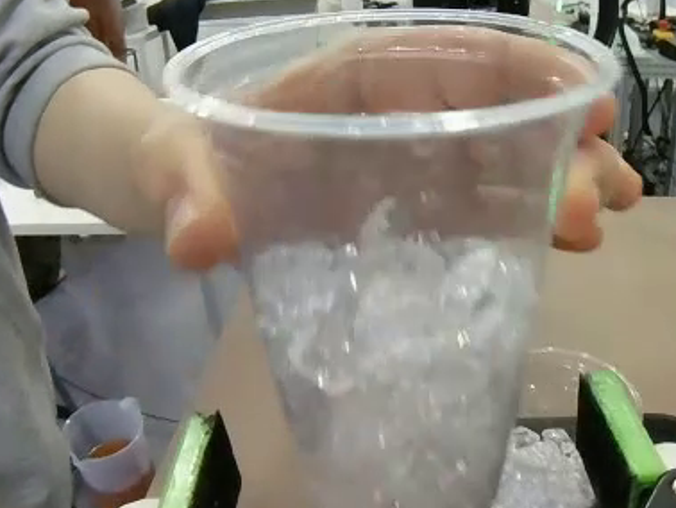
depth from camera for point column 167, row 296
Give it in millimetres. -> about 2327 millimeters
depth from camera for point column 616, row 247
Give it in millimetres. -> about 645 millimeters
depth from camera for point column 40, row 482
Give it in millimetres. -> about 400 millimeters
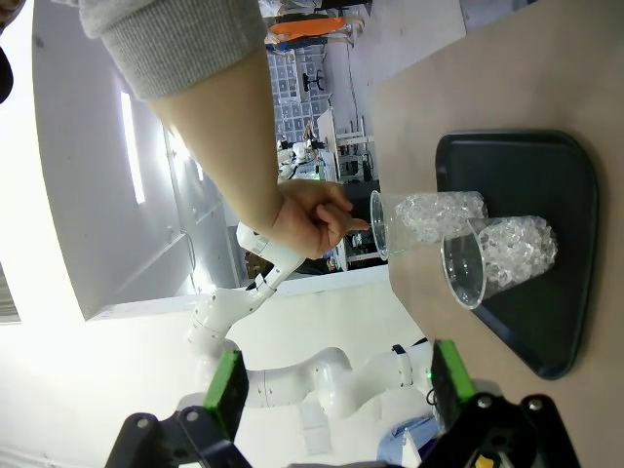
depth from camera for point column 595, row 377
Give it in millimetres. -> about 241 millimeters
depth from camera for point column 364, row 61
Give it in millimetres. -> about 3681 millimeters
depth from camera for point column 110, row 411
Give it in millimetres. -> about 2079 millimeters
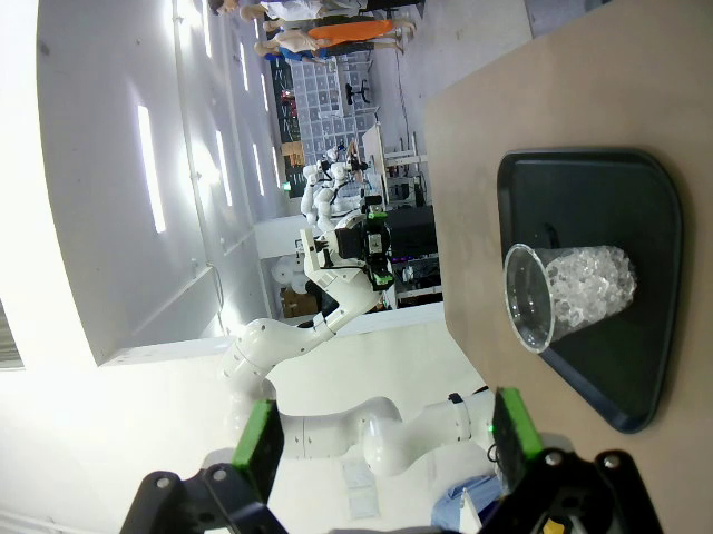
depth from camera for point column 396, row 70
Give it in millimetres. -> about 4500 millimeters
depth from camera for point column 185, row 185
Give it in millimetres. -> about 3594 millimeters
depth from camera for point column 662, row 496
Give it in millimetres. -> about 256 millimeters
